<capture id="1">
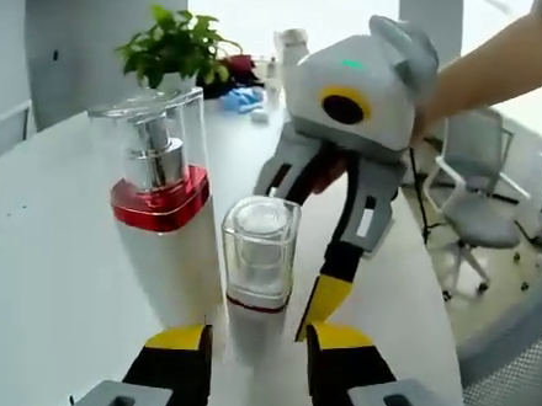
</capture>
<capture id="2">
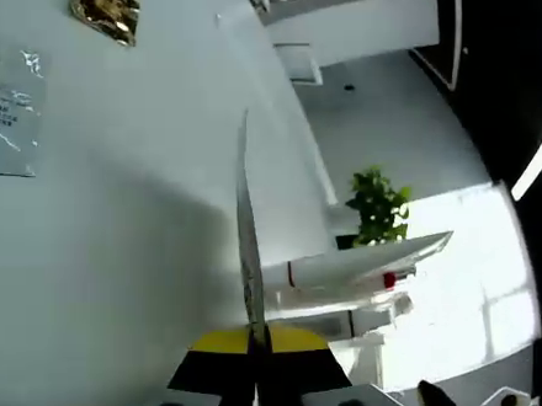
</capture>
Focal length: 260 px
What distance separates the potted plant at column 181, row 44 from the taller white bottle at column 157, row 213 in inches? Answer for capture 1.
Around 31.2 inches

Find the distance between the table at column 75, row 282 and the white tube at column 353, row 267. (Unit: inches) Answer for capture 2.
Around 8.0 inches

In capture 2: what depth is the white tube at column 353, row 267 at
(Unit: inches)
Around 8.5 inches

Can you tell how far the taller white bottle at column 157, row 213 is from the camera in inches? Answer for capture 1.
Around 3.5 inches

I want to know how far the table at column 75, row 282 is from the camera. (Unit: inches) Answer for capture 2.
Around 3.1 inches

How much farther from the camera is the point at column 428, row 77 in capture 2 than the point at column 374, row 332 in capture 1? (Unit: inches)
100.1 inches

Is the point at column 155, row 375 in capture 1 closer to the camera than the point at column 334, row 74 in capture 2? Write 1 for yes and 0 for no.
1

